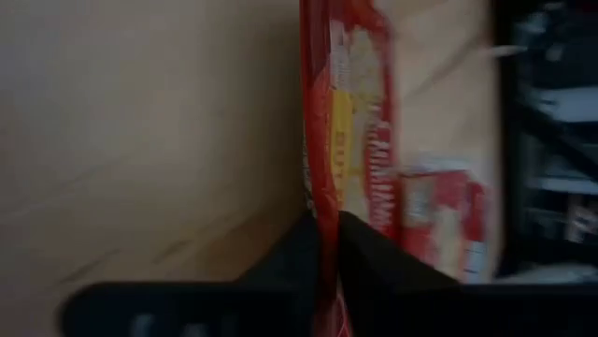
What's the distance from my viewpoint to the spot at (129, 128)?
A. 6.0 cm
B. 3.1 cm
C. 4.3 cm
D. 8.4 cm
D
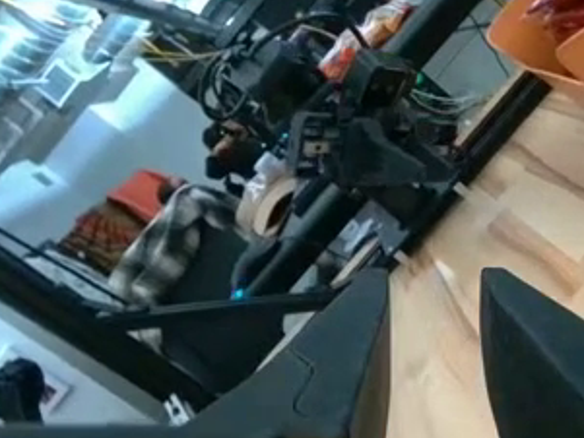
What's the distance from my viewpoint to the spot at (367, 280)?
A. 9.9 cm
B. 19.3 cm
A
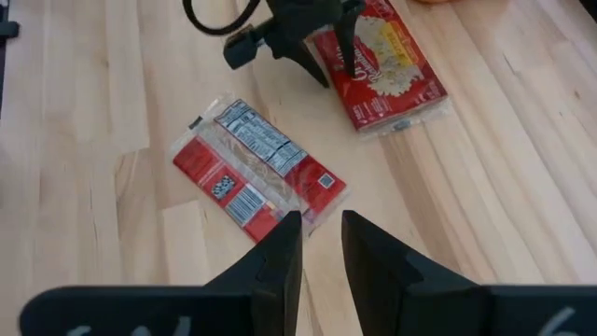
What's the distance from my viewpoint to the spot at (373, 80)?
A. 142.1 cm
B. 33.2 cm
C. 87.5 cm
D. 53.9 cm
B
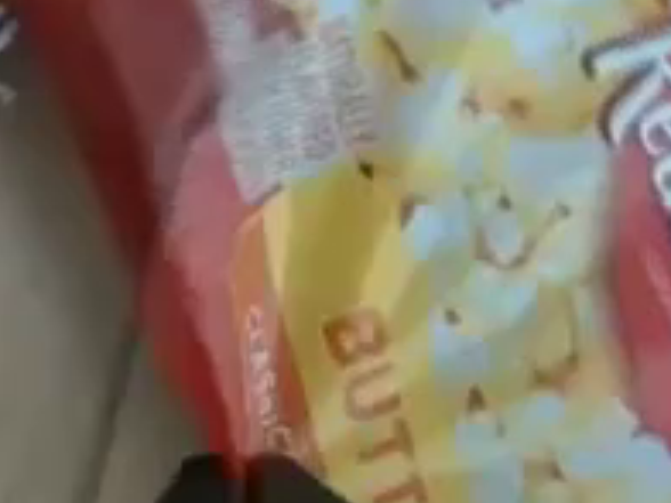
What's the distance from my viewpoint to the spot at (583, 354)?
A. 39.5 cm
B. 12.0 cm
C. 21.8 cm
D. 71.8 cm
B
